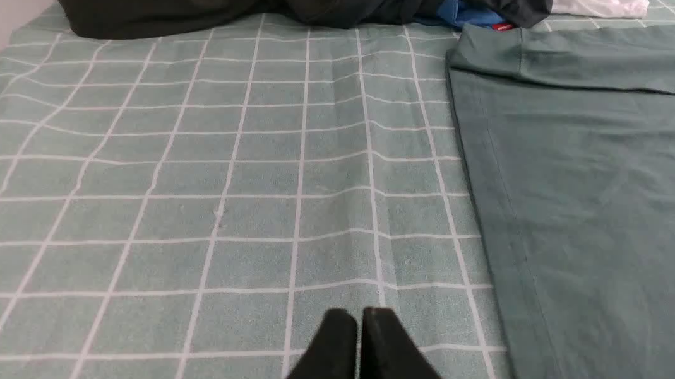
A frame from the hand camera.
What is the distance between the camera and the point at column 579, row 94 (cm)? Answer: I'd say 45.6 cm.
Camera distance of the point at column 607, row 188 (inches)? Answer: It's roughly 14.1 in from the lens.
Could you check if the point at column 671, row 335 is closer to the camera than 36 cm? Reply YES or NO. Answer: YES
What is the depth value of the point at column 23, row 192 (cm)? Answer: The camera is 36.6 cm from the point at column 23, row 192.
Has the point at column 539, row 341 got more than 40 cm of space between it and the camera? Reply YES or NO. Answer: NO
